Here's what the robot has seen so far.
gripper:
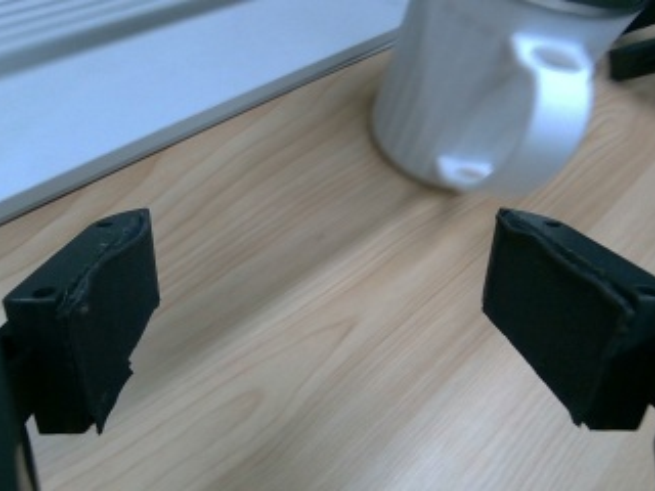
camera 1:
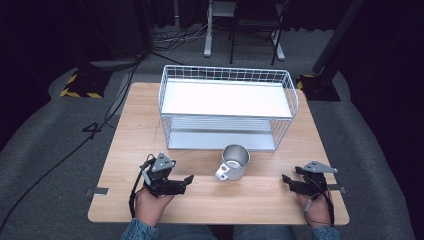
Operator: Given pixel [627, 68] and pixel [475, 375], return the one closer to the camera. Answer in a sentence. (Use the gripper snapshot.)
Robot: In the comparison between pixel [627, 68] and pixel [475, 375], the closer to the camera is pixel [475, 375].
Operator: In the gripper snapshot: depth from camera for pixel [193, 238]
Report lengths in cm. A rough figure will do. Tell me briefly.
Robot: The range from the camera to pixel [193, 238] is 19 cm.
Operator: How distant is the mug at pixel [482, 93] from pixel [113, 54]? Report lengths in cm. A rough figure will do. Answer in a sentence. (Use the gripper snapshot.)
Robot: The mug at pixel [482, 93] lies at a distance from pixel [113, 54] of about 18 cm.
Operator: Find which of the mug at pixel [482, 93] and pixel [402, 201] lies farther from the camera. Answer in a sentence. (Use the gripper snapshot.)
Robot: Of the mug at pixel [482, 93] and pixel [402, 201], the one farther from the camera is pixel [402, 201].
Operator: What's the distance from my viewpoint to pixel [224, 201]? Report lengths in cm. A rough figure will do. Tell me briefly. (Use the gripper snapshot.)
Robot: The camera's distance to pixel [224, 201] comes out to 21 cm.
